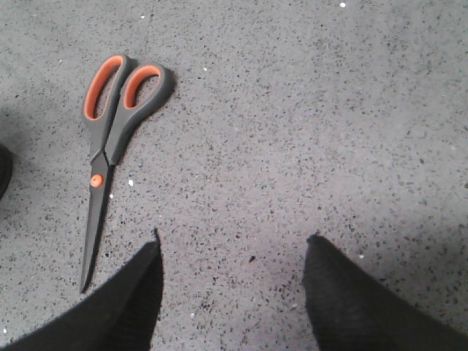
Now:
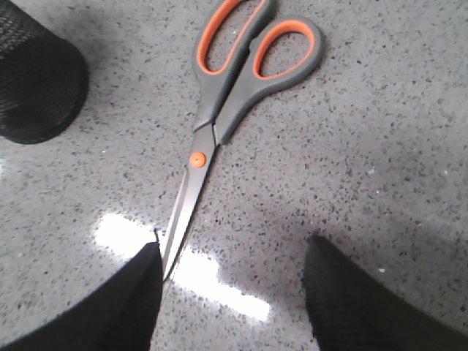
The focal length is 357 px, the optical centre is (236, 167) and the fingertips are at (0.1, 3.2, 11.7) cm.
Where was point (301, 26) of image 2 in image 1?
[151, 68]
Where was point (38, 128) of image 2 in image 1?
out of view
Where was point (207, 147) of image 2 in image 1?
[102, 169]
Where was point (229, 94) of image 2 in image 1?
[111, 127]
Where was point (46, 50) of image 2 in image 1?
out of view
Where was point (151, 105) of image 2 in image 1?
[60, 160]
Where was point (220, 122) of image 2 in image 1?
[108, 149]
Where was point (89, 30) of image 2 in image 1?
[10, 129]
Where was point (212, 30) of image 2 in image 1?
[93, 94]
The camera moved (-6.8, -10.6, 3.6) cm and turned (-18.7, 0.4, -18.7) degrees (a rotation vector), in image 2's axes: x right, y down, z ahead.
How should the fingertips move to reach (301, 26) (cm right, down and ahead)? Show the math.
In image 1: (151, 68)
Lens distortion: small
Corrected for the turn = (151, 68) rotated by (18.7, -0.4, 18.7) degrees = (197, -102)
Disparity in y = -102 - 26 = -128 px
Pixels from centre = -102 - 167 = -269 px
Depth = (focal length * move down - pixels from centre * move ahead) / disparity = (357 * (-10.6) - (-269) * 3.6) / (-128) = (-3784.2 - (-968.4)) / (-128) = -2815.8 / (-128) = 22.0 cm
Right of the camera = (x - centre x) * depth / focal length = (301 - 236) * 22.0 / 357 = 4.0 cm
Down from the camera = (y - centre y) * depth / focal length = (26 - 167) * 22.0 / 357 = -8.7 cm
Offset = (right, down, depth) - fingertips = (4.0, -8.7, 22.0) - (0.1, 3.2, 11.7) = (3.9, -11.9, 10.3) cm
Between the fingers? no
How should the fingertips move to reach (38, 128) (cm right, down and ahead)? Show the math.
In image 1: out of view, so can't triangulate
Depth ≈ 24.5 cm
Right of the camera ≈ -13.4 cm
Down from the camera ≈ -2.7 cm
Offset = (right, down, depth) - fingertips = (-13.4, -2.7, 24.5) - (0.1, 3.2, 11.7) = (-13.5, -5.9, 12.8) cm
Between the fingers? no
